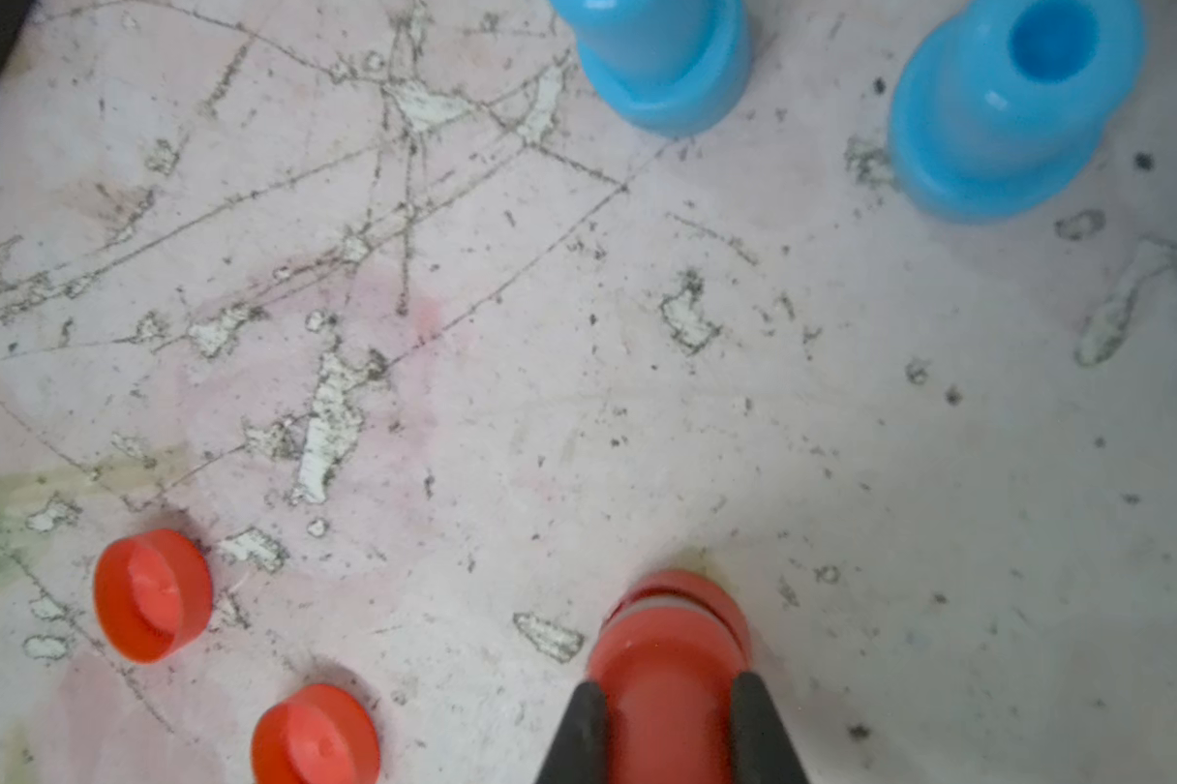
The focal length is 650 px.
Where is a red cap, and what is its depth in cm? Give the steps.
Position in the image: (154, 592)
Endpoints: (137, 535), (169, 655)
Apparent size = sqrt((169 - 137)^2 + (655 - 535)^2) = 124 px
Real size ≈ 2.6 cm
Depth = focal length * real size / apparent size = 650 * 2.6 / 124 = 13.6 cm
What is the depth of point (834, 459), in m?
0.11
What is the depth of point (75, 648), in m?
0.16
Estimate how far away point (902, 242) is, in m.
0.10
